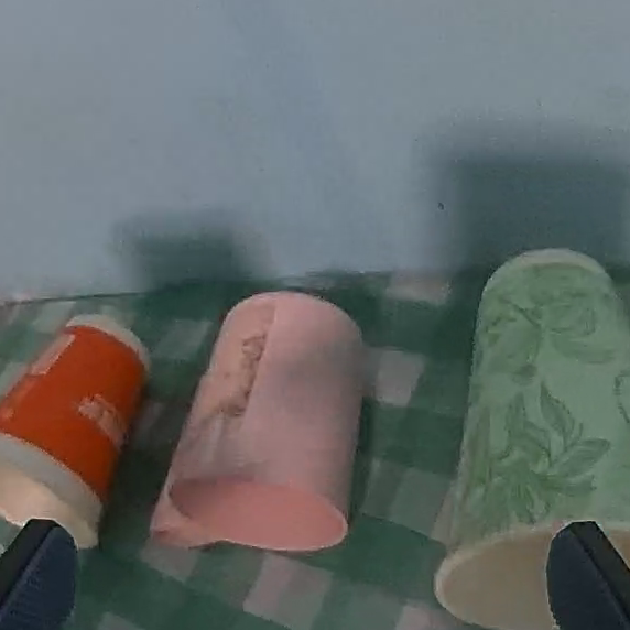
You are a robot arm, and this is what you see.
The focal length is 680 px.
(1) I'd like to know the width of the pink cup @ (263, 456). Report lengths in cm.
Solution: Something like 6.7 cm.
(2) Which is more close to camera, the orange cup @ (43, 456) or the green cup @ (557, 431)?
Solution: The green cup sits closer.
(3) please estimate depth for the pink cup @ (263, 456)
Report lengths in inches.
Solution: About 9.6 in.
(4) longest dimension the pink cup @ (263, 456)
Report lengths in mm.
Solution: around 110 mm
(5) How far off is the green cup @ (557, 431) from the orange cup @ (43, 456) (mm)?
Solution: Around 227 mm, point to point.
